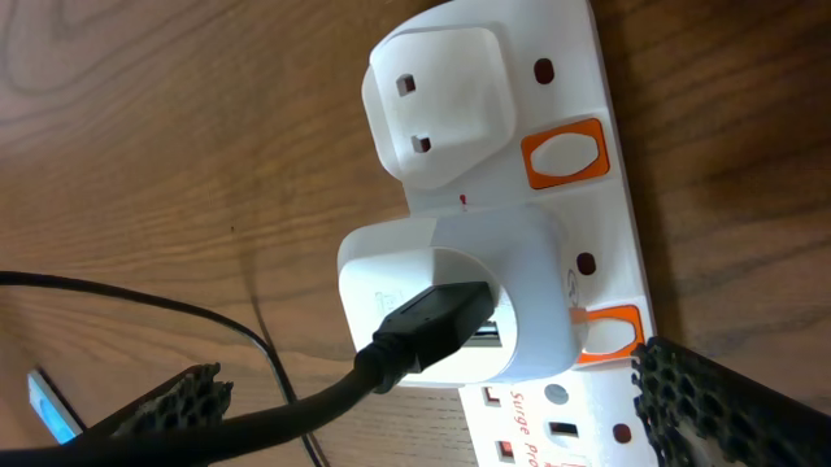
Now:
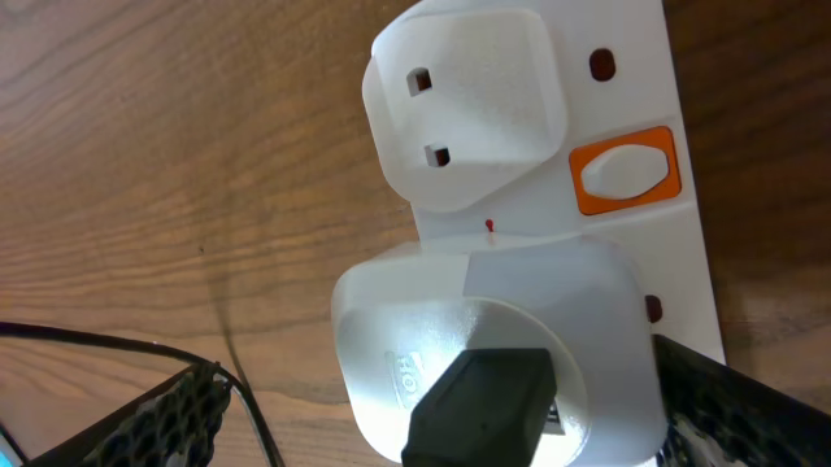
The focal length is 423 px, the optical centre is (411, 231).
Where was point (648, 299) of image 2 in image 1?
[582, 255]
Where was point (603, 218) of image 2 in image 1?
[547, 191]
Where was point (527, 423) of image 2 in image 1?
[458, 320]
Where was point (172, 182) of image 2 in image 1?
[207, 170]
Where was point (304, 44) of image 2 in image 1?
[318, 52]
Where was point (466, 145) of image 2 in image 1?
[443, 135]
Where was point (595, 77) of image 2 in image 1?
[538, 80]
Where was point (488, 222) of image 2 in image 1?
[462, 197]
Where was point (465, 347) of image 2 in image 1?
[431, 284]
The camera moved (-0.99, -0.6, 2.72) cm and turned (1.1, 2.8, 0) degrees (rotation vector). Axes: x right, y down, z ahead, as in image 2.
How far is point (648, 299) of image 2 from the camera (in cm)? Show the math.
Match in image 1: (582, 255)
Lens distortion: small
With the camera's turn undone = (582, 255) rotated by (-1.1, -2.8, 0) degrees = (559, 263)
Shift in x = 559 - 648 = -89 px
Pixels from centre = 559 - 411 = 148 px
Depth = (focal length * move right - pixels from centre * move ahead) / shift = (423 * (-0.99) - 148 * 2.72) / (-89) = (-418.77 - 402.56) / (-89) = -821.33 / (-89) = 9.2 cm
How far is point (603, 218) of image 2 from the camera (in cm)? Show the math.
Match in image 1: (547, 191)
Lens distortion: small
With the camera's turn undone = (547, 191) rotated by (-1.1, -2.8, 0) degrees = (524, 200)
Shift in x = 524 - 603 = -79 px
Pixels from centre = 524 - 411 = 113 px
Depth = (focal length * move right - pixels from centre * move ahead) / shift = (423 * (-0.99) - 113 * 2.72) / (-79) = (-418.77 - 307.36) / (-79) = -726.13 / (-79) = 9.2 cm
